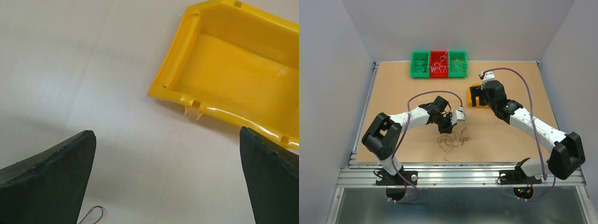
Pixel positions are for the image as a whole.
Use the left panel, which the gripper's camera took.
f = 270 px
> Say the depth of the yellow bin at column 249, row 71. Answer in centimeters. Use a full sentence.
The yellow bin at column 249, row 71 lies at roughly 32.6 centimeters from the camera.
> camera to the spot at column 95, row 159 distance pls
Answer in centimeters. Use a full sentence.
In camera coordinates, the spot at column 95, row 159 has a depth of 33.1 centimeters.
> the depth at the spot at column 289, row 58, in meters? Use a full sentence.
The distance between the lens and the spot at column 289, row 58 is 0.301 meters.
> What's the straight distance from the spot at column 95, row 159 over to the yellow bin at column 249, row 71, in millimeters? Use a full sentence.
The Euclidean distance from the spot at column 95, row 159 to the yellow bin at column 249, row 71 measures 218 millimeters.
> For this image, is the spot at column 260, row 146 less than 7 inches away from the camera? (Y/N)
Y
